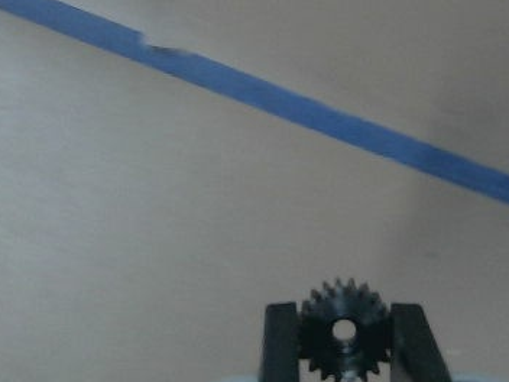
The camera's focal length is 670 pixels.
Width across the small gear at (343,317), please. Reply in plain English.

Around 1.9 cm across.

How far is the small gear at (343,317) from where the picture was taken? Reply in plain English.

I'd say 14.5 cm.

